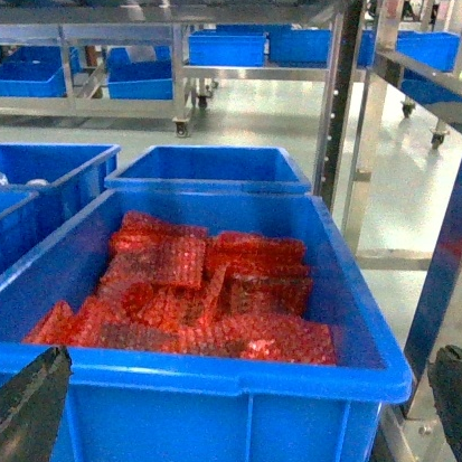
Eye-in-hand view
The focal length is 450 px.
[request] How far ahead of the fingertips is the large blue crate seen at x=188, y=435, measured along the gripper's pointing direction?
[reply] approx. 0.140 meters
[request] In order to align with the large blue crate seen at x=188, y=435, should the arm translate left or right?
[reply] left
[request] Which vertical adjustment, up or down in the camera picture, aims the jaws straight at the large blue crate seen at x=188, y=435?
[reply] down
